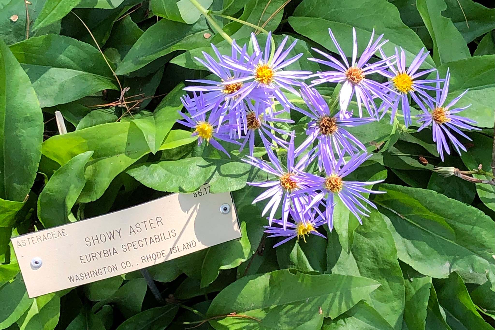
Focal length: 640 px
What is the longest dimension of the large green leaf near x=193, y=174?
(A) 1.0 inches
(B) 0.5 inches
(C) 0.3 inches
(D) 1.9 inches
D

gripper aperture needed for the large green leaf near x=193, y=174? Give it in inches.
0.5 inches

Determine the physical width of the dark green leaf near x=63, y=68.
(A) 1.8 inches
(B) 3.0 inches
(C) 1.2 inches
C

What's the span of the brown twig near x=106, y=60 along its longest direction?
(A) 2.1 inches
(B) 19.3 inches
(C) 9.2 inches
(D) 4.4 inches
A

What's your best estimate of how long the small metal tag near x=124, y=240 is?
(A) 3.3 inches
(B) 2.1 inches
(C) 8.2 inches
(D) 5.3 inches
A

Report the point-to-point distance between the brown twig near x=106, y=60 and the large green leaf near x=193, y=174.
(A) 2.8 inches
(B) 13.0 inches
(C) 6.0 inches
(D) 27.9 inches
A

